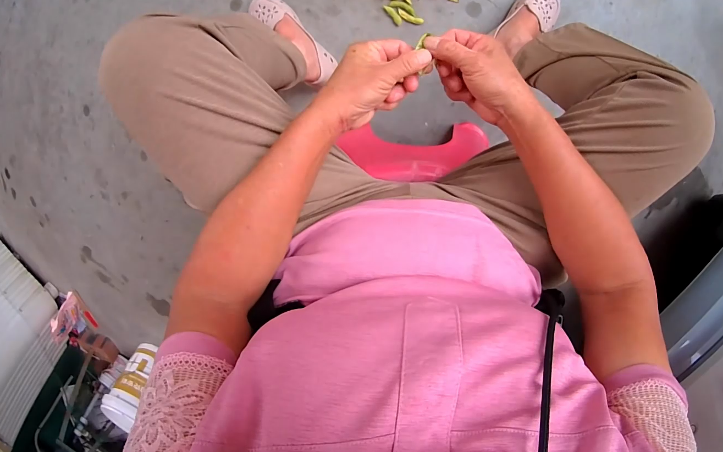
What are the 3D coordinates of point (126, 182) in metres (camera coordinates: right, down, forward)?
(-0.632, -0.102, 0.743)

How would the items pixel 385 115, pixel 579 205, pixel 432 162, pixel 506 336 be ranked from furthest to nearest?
pixel 385 115
pixel 432 162
pixel 579 205
pixel 506 336

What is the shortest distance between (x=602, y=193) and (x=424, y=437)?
245 mm

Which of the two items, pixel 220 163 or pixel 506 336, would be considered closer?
pixel 506 336

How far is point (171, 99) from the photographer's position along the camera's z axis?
0.775ft

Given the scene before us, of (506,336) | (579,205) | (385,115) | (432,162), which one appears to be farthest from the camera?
(385,115)

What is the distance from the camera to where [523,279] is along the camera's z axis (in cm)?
29.7

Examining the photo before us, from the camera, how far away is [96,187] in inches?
30.15

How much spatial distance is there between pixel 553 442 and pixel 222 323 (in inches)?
10.16

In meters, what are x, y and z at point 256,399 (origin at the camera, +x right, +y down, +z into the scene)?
(-0.063, 0.103, 0.175)

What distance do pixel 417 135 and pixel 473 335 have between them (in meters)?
0.512

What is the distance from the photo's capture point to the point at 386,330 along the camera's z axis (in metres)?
0.210

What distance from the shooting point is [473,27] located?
1.711 feet

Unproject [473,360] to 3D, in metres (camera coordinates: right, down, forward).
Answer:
(0.065, 0.081, 0.182)

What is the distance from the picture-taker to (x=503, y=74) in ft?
0.819

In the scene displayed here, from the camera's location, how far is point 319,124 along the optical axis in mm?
275

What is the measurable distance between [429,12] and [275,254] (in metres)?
0.510

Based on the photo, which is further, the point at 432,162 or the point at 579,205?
the point at 432,162

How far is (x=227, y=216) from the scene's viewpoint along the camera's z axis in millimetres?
269

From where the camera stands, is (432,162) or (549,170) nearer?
(549,170)

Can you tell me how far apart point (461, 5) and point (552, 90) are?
0.262 metres

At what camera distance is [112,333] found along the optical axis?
1.248 metres

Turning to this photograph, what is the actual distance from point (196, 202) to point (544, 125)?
0.333 metres
